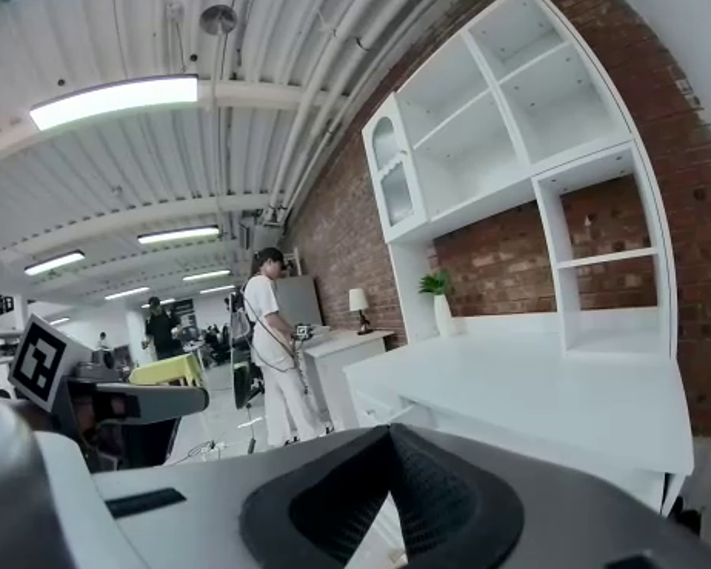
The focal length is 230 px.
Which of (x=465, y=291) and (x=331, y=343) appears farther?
(x=331, y=343)

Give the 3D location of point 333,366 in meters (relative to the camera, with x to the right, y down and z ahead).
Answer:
(-0.158, 0.546, 1.499)

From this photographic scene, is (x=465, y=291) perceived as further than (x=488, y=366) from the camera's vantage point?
Yes

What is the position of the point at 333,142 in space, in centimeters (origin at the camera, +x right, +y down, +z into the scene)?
(-24.8, -141.4, 217.9)

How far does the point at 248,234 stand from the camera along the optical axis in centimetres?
410.7

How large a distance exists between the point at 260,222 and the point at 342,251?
209.5cm

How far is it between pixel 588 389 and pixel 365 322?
1697mm

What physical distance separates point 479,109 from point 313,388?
2456mm

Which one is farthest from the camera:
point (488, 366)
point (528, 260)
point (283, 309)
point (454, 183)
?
point (283, 309)

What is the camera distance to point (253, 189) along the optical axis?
3.340 meters

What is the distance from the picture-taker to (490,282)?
980 millimetres

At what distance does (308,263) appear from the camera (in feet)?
11.032

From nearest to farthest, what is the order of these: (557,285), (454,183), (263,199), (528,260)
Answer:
(557,285), (528,260), (454,183), (263,199)

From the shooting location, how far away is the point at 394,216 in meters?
1.065

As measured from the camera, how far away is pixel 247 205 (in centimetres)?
339.5

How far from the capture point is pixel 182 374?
2.760 m

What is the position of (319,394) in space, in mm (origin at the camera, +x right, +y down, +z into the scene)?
(-382, 1085, 2169)

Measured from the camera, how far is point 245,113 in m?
1.921

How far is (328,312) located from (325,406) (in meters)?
1.171

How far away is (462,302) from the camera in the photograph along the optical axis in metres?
1.139

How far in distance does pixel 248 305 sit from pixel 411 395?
1505 millimetres

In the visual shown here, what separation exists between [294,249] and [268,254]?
1872mm

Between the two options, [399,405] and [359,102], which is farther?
[359,102]
